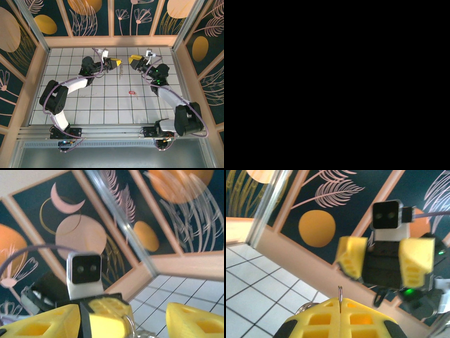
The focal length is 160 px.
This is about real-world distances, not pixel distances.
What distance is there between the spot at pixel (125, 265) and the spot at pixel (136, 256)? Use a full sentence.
The distance of the spot at pixel (125, 265) from the spot at pixel (136, 256) is about 8.6 cm.
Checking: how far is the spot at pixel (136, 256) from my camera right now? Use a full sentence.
The spot at pixel (136, 256) lies at roughly 92.5 cm from the camera.
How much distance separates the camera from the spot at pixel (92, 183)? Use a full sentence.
Seen from the camera, the spot at pixel (92, 183) lies at a depth of 85.3 cm.
